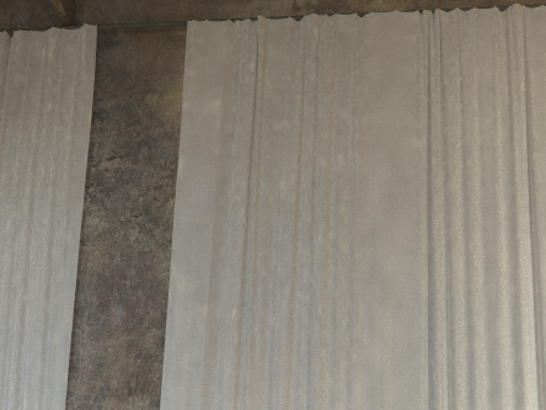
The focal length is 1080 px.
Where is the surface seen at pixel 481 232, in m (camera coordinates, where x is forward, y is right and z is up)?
(10.62, 2.03, -0.25)

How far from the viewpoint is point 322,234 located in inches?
423

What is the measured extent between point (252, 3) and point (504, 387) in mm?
5206

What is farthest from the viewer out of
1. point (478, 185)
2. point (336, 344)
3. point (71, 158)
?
point (71, 158)

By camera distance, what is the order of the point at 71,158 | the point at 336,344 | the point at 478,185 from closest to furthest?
the point at 336,344, the point at 478,185, the point at 71,158

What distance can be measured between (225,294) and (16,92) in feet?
10.9

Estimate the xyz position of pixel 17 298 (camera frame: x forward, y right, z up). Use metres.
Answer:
(10.86, -2.52, -0.92)

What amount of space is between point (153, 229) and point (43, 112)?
1.82m

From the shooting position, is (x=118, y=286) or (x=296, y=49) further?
(x=296, y=49)

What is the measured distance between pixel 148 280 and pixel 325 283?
5.96ft

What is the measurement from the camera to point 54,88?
39.6ft

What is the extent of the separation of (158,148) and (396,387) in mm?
3701

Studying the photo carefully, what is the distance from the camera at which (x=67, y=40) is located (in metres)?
12.4

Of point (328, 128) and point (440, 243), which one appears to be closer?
point (440, 243)

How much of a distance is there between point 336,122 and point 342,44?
915 mm

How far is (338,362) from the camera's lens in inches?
398

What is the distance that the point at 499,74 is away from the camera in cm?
1146

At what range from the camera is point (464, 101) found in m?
11.3

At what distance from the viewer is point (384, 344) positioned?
33.2 ft

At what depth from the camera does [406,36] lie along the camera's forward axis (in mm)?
11811

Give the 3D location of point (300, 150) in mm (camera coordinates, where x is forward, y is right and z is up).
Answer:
(11343, 287, 529)

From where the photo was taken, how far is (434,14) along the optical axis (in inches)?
470

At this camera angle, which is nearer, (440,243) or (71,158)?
(440,243)
